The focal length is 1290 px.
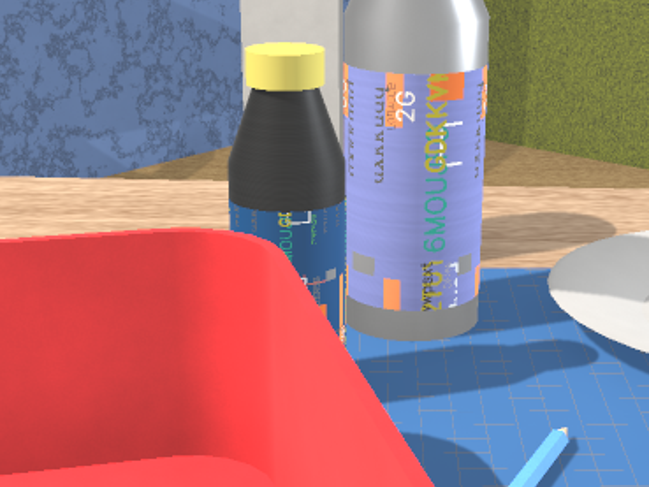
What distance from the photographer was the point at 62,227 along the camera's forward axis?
0.766 m

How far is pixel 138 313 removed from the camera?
0.458 m

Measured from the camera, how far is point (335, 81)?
9.091 ft

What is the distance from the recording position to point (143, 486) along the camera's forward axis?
455 millimetres

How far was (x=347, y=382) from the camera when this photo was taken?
32.9 cm

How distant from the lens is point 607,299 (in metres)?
0.614

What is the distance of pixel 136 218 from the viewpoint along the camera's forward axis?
2.568 ft

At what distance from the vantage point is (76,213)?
79.4cm

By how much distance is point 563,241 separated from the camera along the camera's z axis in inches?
29.00

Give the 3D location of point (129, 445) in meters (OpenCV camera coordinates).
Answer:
(-0.071, 0.074, 0.472)
